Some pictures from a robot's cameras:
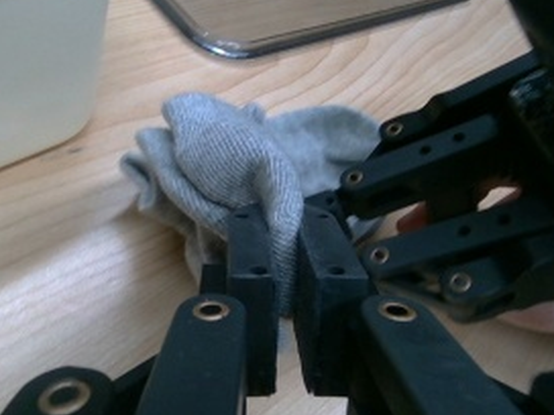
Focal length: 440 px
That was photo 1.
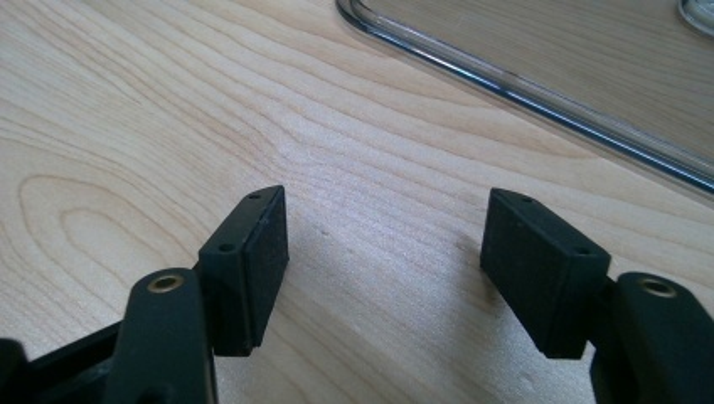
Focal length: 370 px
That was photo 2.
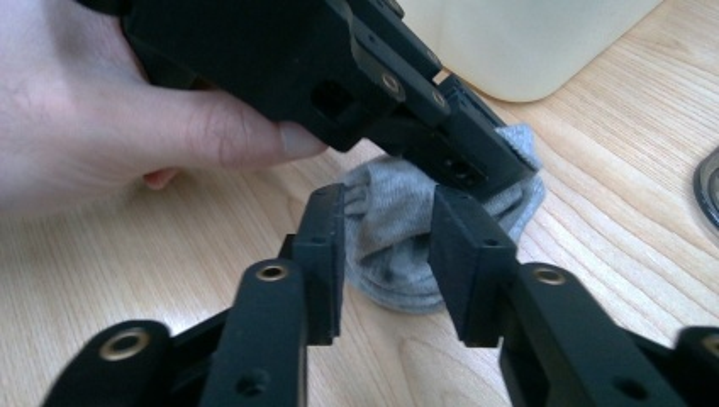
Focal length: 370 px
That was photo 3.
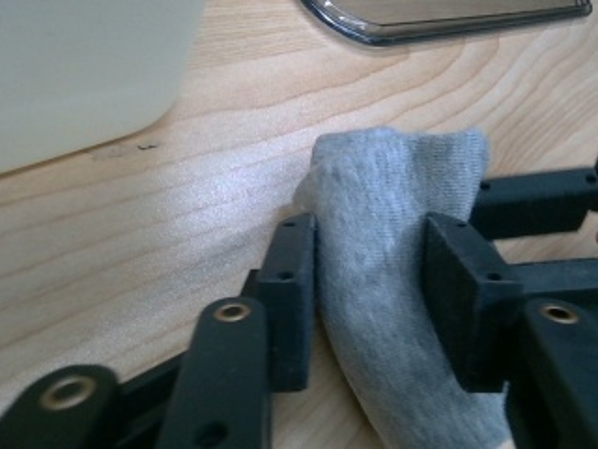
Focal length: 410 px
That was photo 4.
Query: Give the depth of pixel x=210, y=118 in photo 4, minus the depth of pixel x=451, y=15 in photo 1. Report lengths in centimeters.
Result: -24.4cm
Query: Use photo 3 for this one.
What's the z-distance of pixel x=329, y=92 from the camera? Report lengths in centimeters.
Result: 6.7cm
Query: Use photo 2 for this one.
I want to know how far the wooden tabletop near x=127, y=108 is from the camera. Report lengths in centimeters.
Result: 13.5cm
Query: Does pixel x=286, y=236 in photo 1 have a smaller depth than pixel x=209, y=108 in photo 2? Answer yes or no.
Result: yes
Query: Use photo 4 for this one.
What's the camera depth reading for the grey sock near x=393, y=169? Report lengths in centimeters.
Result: 9.4cm
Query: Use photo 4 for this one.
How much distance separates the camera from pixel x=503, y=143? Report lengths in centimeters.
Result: 18.3cm
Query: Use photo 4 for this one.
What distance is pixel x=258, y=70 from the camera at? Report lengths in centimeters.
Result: 14.2cm
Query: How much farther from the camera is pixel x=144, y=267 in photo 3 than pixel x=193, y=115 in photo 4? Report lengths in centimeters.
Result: 2.7cm
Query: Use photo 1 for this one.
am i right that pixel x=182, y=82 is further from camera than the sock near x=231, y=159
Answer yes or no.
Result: yes
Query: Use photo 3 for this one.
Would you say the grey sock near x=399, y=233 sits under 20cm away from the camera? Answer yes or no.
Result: yes
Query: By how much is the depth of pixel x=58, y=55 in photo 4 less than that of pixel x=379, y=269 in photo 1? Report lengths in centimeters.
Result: 5.5cm
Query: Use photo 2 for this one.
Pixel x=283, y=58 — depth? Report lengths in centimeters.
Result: 14.8cm
